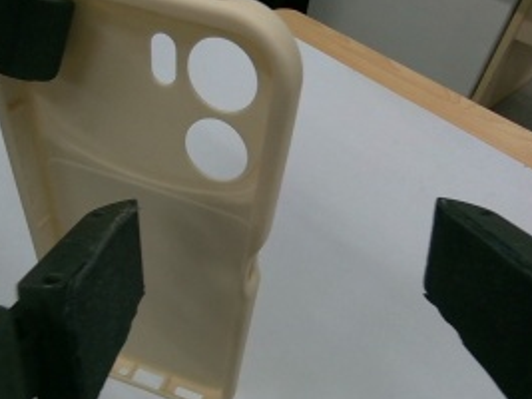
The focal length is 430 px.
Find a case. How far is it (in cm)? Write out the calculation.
Location: (156, 124)
Endpoints: (11, 155), (272, 213)
Span in the image = sqrt((272 - 11)^2 + (213 - 155)^2) = 267 px
True span: about 7.9 cm
Distance = focal length * true span / span in the image = 430 * 7.9 / 267 = 12.7 cm
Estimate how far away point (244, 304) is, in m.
0.145
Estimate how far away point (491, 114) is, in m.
0.483
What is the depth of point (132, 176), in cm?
12.9
